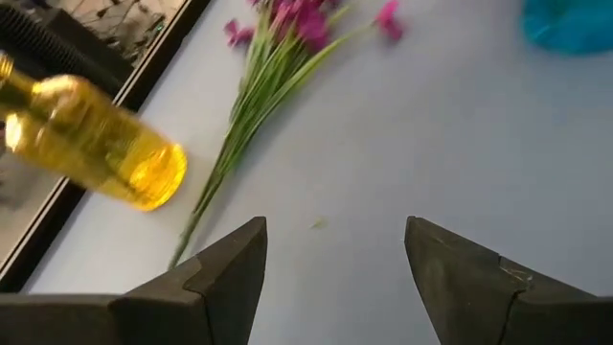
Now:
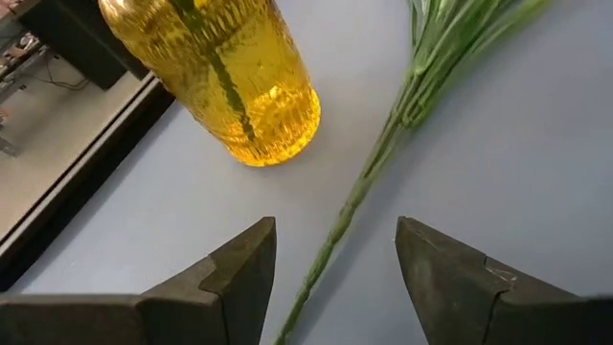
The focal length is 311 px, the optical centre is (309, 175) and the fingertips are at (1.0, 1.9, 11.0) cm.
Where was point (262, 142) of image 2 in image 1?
[145, 194]
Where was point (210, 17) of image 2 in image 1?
[79, 130]
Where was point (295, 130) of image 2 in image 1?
[166, 181]
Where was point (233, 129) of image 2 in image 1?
[121, 192]
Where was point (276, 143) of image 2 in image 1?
[155, 193]
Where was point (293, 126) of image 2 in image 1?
[163, 179]
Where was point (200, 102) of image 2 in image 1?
[96, 182]
